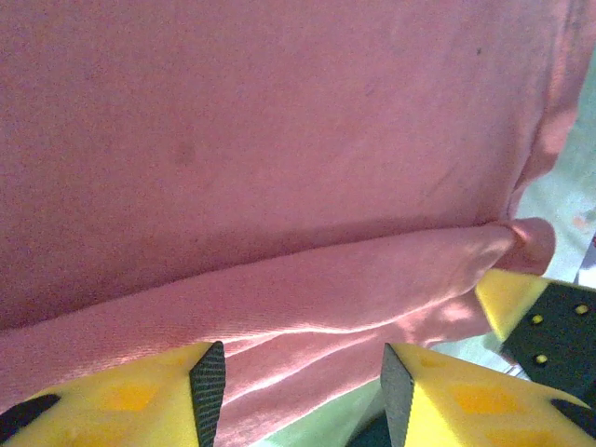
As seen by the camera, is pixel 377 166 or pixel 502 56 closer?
pixel 377 166

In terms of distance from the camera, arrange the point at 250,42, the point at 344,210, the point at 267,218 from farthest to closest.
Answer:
1. the point at 344,210
2. the point at 267,218
3. the point at 250,42

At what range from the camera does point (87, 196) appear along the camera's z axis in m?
0.094

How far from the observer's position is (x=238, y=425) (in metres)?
0.168

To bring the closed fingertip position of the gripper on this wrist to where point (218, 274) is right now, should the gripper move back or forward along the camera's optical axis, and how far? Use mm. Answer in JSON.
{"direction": "forward", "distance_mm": 30}

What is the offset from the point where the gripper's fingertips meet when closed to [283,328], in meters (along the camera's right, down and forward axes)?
(-0.007, 0.010, 0.042)

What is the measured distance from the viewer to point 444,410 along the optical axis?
0.061 metres

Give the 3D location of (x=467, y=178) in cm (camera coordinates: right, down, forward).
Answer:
(9.4, -2.5, 20.1)

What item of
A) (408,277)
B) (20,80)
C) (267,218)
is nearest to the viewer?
(20,80)

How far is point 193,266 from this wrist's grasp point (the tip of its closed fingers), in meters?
0.046

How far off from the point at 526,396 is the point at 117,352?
107 millimetres

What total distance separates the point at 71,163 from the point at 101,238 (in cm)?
2.2

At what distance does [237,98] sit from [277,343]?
105mm

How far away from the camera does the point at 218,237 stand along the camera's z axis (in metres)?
0.122

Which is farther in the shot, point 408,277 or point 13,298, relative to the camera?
point 408,277

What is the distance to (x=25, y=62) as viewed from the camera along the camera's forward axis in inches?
3.02

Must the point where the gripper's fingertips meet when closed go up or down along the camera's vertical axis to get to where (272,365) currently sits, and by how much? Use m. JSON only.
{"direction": "down", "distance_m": 0.035}

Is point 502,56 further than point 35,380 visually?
Yes

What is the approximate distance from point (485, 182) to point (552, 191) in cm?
11.5

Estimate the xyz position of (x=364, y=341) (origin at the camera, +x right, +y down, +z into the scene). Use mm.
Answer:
(37, 66, 204)

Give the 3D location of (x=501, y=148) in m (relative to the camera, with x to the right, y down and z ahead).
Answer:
(0.118, -0.043, 0.210)

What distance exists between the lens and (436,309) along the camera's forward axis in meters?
0.220

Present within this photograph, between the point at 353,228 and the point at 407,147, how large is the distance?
1.69 inches

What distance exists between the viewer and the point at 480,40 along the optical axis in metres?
0.162

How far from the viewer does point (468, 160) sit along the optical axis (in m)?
0.195

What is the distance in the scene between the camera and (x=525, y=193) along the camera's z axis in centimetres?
25.6

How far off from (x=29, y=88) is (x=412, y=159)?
14.1 centimetres
